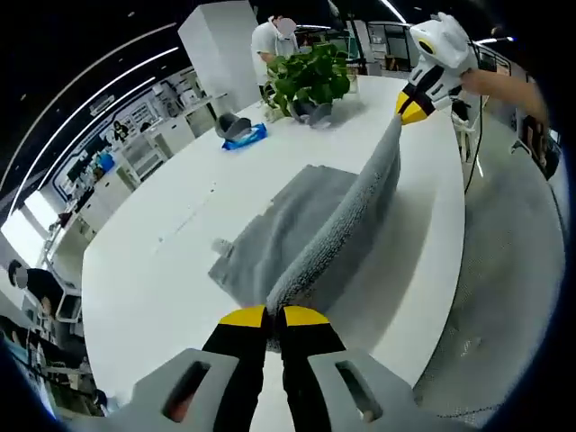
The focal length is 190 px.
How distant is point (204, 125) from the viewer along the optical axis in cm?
368.2

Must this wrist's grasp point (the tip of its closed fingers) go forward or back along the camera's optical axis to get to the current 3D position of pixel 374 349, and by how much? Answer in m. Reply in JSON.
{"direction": "forward", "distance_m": 0.056}

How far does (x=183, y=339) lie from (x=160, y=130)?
8.928 feet

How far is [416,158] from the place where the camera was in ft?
1.252

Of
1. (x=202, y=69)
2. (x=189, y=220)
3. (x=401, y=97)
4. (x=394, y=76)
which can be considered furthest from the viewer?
(x=394, y=76)

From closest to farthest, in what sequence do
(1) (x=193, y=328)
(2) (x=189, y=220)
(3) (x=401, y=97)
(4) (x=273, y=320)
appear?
1. (4) (x=273, y=320)
2. (3) (x=401, y=97)
3. (1) (x=193, y=328)
4. (2) (x=189, y=220)

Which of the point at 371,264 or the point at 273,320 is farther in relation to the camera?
the point at 371,264

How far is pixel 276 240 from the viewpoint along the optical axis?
0.337m

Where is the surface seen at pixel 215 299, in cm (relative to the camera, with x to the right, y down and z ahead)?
(-11.3, 13.6, 29.0)

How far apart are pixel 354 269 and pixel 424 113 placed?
0.254 meters

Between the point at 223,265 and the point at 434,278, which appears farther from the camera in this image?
the point at 223,265

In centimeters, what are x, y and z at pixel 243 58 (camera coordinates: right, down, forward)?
(-66.6, -273.3, 236.0)

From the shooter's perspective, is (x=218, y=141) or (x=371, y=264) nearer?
(x=371, y=264)

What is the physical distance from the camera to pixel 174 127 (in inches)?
82.18

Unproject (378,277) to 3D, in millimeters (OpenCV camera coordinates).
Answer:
(139, 85, 243)

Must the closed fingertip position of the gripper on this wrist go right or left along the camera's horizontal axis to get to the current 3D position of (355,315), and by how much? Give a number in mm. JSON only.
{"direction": "right", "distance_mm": 100}

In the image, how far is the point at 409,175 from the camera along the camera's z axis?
0.351m

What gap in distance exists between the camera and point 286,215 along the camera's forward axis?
370mm

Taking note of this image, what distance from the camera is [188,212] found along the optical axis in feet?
1.563

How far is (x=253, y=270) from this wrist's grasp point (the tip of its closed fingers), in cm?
19.4

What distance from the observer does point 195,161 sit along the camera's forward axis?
2.310 feet

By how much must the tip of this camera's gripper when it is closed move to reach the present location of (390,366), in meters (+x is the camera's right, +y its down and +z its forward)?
(0.139, 0.137, 0.033)

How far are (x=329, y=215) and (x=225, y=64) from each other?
129.85 inches

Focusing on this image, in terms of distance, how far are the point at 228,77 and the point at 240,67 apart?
0.942 ft

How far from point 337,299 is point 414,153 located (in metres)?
0.425

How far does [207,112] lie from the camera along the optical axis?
3571mm

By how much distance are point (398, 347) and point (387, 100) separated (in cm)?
97.1
